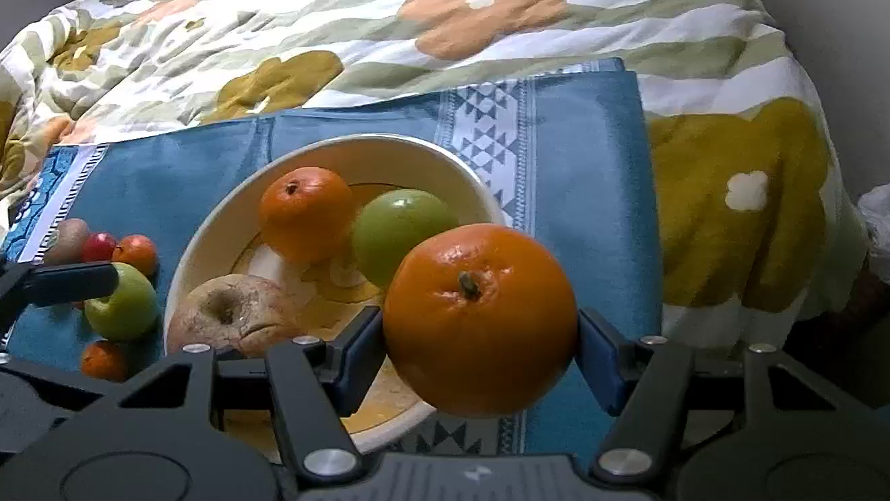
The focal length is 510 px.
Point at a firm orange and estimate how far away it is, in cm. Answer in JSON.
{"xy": [480, 319], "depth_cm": 11.2}
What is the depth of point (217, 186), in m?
0.361
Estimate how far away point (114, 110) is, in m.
0.915
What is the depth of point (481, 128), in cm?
34.6
